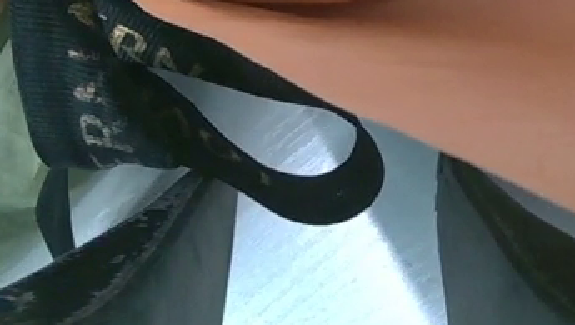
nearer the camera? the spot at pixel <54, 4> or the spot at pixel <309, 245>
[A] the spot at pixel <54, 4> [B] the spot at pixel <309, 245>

A

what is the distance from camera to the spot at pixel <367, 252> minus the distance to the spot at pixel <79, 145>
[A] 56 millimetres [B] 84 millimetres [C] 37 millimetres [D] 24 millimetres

C

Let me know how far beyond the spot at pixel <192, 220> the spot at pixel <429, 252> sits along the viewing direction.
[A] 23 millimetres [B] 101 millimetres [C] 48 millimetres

C

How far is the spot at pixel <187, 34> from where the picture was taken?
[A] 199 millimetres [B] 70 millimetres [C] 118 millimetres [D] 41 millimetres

C

